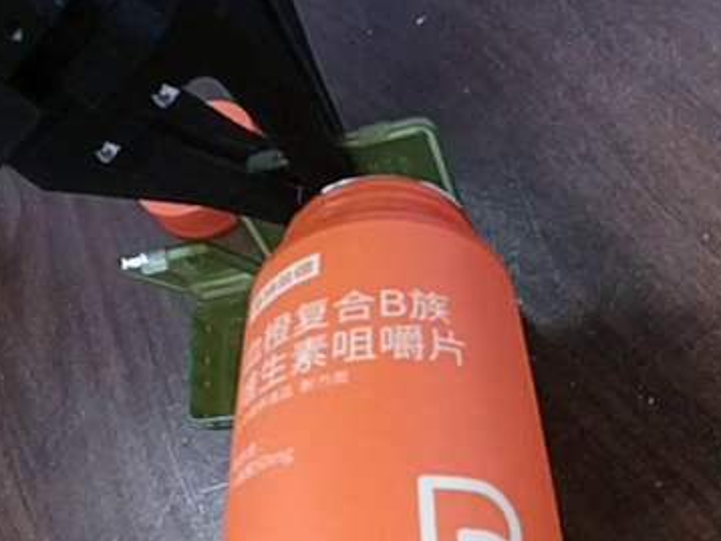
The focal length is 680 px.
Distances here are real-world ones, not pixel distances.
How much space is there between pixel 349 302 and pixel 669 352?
0.113 m

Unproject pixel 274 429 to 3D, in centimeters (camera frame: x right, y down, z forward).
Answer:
(-1.2, 2.2, 9.2)

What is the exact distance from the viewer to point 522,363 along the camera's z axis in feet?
0.350

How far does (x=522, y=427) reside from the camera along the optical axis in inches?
3.72

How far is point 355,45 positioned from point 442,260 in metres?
0.182

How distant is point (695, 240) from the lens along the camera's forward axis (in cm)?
18.4

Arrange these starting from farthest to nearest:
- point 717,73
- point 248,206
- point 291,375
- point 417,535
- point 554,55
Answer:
point 554,55 > point 717,73 > point 248,206 > point 291,375 > point 417,535

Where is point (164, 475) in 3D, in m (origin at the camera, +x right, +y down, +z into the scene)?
(-0.063, 0.067, 0.209)

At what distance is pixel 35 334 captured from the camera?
25.6 cm

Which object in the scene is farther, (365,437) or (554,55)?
(554,55)

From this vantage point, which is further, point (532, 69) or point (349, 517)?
point (532, 69)

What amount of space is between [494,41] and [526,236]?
86 millimetres

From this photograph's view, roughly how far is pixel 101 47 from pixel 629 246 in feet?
0.508

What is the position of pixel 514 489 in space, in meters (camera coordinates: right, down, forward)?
(0.020, 0.029, 0.084)

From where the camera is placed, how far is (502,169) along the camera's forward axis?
21.8 centimetres

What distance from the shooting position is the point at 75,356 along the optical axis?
24.3 centimetres

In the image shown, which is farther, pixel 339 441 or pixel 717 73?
pixel 717 73

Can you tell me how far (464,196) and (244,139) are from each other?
8.0cm

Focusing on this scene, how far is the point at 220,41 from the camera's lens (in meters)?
0.122

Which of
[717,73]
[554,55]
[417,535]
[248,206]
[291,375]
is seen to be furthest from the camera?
[554,55]

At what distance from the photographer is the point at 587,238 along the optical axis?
0.197m

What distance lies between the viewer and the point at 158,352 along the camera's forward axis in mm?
231
